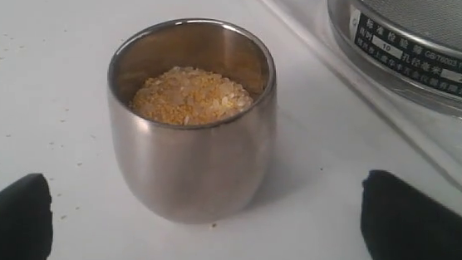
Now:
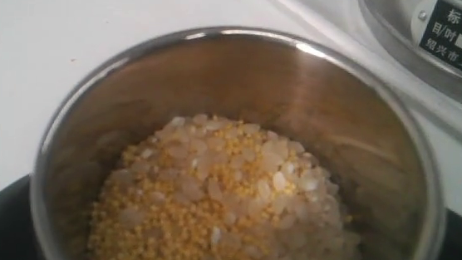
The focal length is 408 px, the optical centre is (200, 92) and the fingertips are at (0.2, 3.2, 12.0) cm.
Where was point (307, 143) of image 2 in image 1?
[245, 85]
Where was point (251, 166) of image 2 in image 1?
[211, 93]
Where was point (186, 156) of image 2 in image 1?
[178, 85]
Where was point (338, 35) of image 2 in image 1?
[305, 33]
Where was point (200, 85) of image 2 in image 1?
[188, 49]
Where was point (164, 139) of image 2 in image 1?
[167, 76]
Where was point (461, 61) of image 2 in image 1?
[375, 53]
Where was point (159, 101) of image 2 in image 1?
[166, 56]
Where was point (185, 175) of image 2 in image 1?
[176, 93]
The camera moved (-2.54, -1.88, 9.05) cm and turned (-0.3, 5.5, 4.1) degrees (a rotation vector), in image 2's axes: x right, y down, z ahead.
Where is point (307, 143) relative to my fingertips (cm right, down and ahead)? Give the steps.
Same point in image 1: (245, 85)
Lens distortion: small
Without the rotation = (245, 85) rotated by (0.3, -5.5, -4.1) degrees = (205, 81)
Shift in x = 205 − 307 = -102 px
Pixels from centre = 205 − 200 = 5 px
Depth = (focal length × move right − pixels from centre × move ahead) ÷ shift = (408 × (-2.54) − 5 × 9.05) ÷ (-102) = (-1036.32 − 45.25) ÷ (-102) = -1081.57 ÷ (-102) = 10.6 cm
Right of the camera = (x − centre x) × depth ÷ focal length = (307 − 200) × 10.6 ÷ 408 = 2.8 cm
Down from the camera = (y − centre y) × depth ÷ focal length = (143 − 92) × 10.6 ÷ 408 = 1.3 cm
Offset = (right, down, depth) − fingertips = (2.8, 1.3, 10.6) − (0.2, 3.2, 12.0) = (2.6, -1.9, -1.4) cm
If I closed now, would that point be between the fingertips? no
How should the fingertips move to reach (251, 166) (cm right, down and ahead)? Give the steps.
Same point in image 1: (211, 93)
Lens distortion: small
Without the rotation = (211, 93) rotated by (0.3, -5.5, -4.1) degrees = (172, 91)
Shift in x = 172 − 251 = -79 px
Pixels from centre = 172 − 200 = -28 px
Depth = (focal length × move right − pixels from centre × move ahead) ÷ shift = (408 × (-2.54) − (-28) × 9.05) ÷ (-79) = (-1036.32 − (-253.4)) ÷ (-79) = -782.92 ÷ (-79) = 9.9 cm
Right of the camera = (x − centre x) × depth ÷ focal length = (251 − 200) × 9.9 ÷ 408 = 1.2 cm
Down from the camera = (y − centre y) × depth ÷ focal length = (166 − 92) × 9.9 ÷ 408 = 1.8 cm
Offset = (right, down, depth) − fingertips = (1.2, 1.8, 9.9) − (0.2, 3.2, 12.0) = (1.0, -1.4, -2.1) cm
If I closed now, would that point be between the fingertips? no
